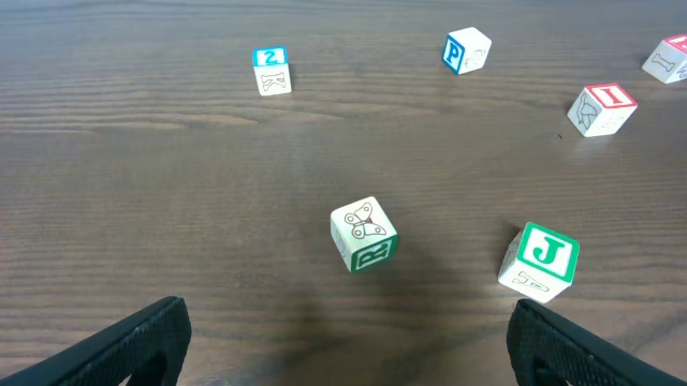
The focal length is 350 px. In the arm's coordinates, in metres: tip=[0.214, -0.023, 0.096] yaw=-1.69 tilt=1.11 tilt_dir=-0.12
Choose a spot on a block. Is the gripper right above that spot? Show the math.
Block: pixel (363, 232)
Going straight down, the gripper lands at: (341, 384)
Offset right in the image ≈ 0.011 m
Offset up in the image ≈ 0.073 m
Image right, in the arm's axes = (cos(yaw), sin(yaw)) = (cos(-1.69), sin(-1.69)) = (-0.119, -0.993)
Image up, in the arm's axes = (-sin(yaw), cos(yaw)) = (0.993, -0.119)
Move = offset right × image right + offset up × image up = 0.011 × (-0.119, -0.993) + 0.073 × (0.993, -0.119) = (0.071, -0.020) m
New position = tip + move = (0.214, -0.023) + (0.071, -0.020) = (0.285, -0.043) m
Length of the move = √(0.071² + (-0.020)²) = 0.074 m
Lined up (within 0.02 m)? 0.074 ≥ 0.02, so no
